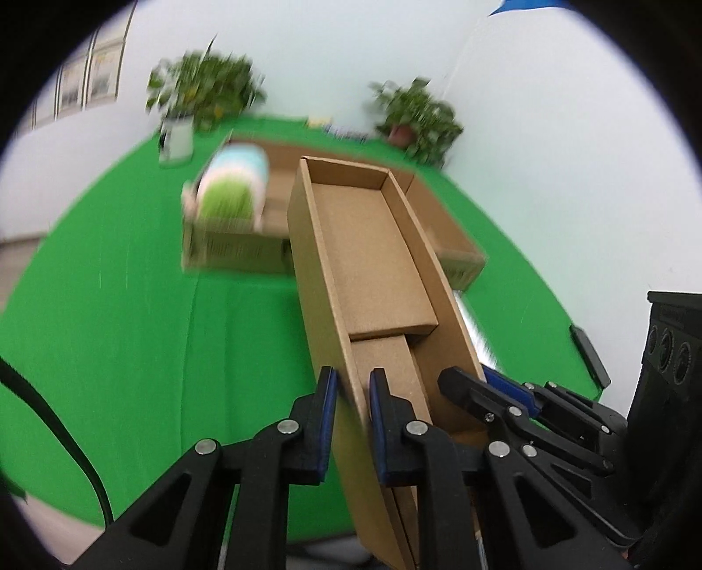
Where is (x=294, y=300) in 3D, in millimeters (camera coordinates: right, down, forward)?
(-71, -4, 317)

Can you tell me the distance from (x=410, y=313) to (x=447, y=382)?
0.177 feet

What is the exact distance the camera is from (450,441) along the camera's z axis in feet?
0.227

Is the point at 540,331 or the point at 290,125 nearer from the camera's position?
the point at 540,331

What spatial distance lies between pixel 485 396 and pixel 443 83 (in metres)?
1.519

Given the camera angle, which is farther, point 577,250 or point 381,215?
point 577,250

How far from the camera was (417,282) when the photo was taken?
194 mm

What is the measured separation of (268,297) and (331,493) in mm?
221

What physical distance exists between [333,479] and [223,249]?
0.870 ft

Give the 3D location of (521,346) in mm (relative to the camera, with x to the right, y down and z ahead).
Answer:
(299, 75, 412)

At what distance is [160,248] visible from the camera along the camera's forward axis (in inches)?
11.79

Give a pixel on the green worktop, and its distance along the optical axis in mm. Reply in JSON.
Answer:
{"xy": [132, 316], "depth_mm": 225}

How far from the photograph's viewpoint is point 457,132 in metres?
0.968

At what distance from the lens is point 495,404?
11.2 centimetres

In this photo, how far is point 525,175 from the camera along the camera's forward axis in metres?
0.697

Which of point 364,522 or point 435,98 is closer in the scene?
point 364,522

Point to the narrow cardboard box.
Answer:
(371, 259)

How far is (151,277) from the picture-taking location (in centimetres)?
26.6

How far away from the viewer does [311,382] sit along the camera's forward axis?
25.4 centimetres
